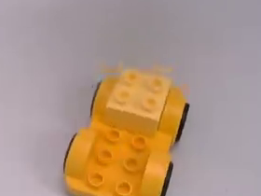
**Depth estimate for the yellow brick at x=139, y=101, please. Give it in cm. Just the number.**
21.6

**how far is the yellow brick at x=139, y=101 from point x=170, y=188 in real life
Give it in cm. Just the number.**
5.6

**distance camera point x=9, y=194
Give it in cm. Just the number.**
21.0

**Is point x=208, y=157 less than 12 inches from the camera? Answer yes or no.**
yes

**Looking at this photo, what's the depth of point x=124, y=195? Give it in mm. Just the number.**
190

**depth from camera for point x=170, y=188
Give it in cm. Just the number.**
22.4

